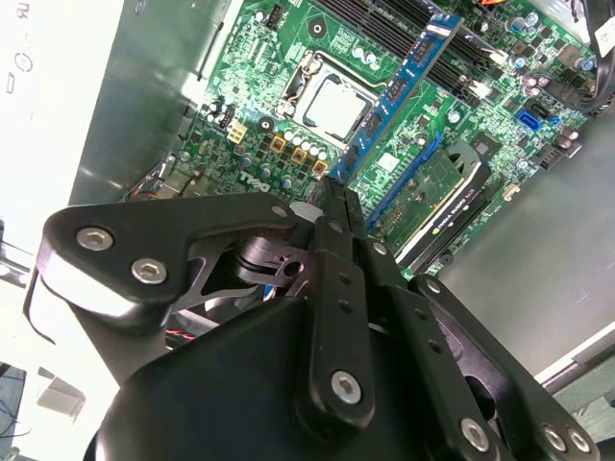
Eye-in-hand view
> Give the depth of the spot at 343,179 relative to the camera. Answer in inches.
around 7.0in
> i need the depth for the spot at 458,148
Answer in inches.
around 9.8in
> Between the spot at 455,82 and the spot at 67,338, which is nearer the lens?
the spot at 67,338
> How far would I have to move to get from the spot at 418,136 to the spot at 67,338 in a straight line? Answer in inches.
around 10.2in
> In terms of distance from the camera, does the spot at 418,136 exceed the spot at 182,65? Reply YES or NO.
YES
